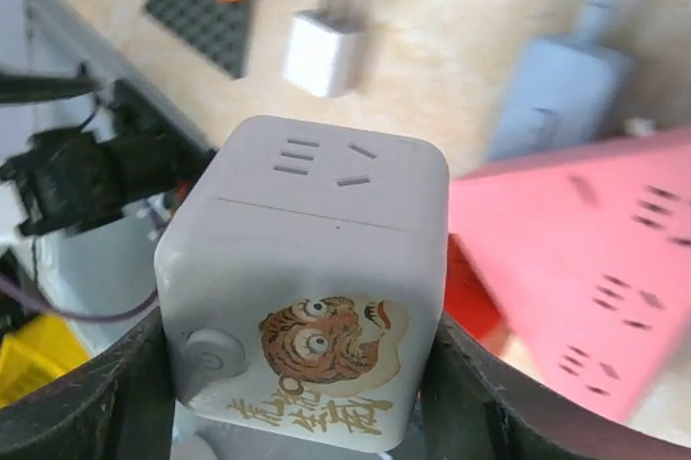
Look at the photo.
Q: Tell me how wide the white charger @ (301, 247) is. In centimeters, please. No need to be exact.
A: Just about 5 cm.
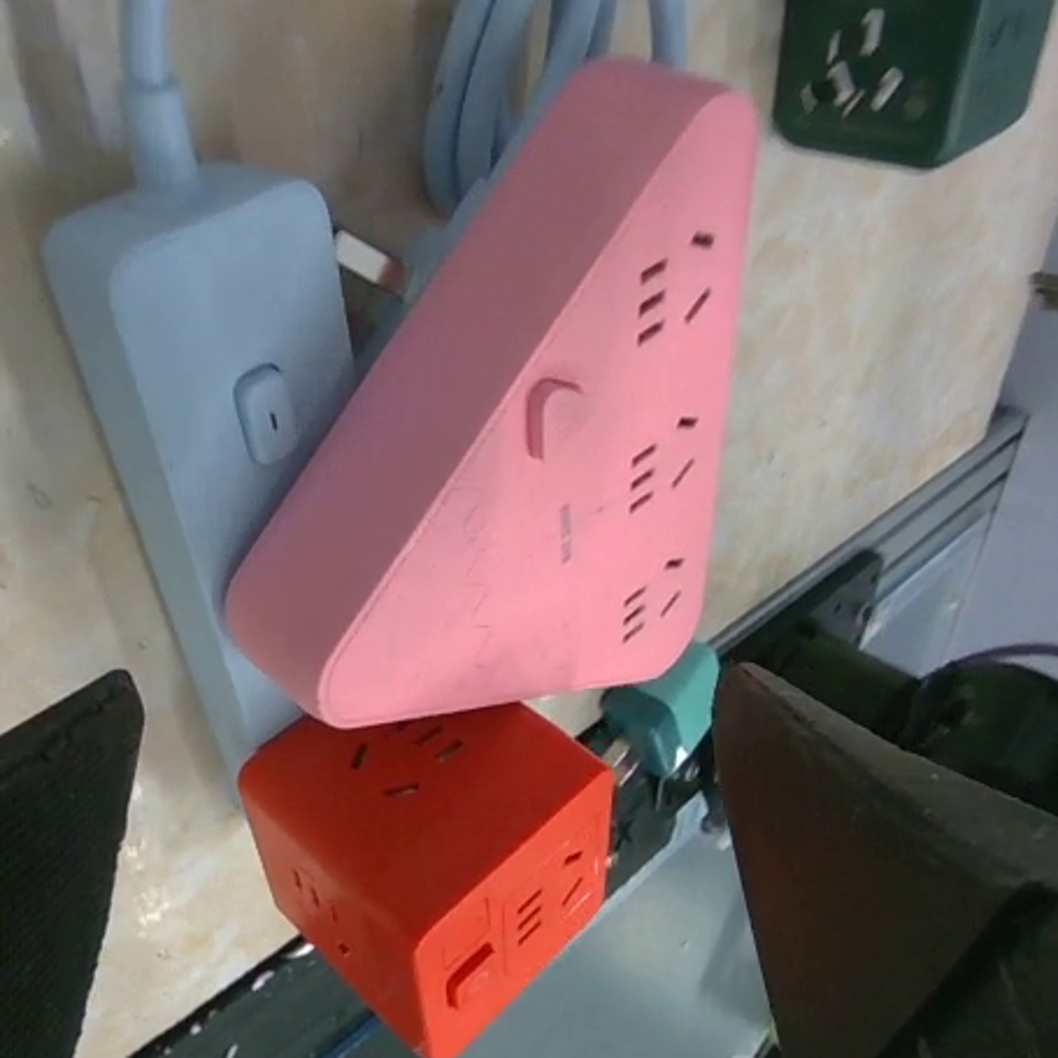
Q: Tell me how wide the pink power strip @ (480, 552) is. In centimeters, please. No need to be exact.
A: Just about 12 cm.
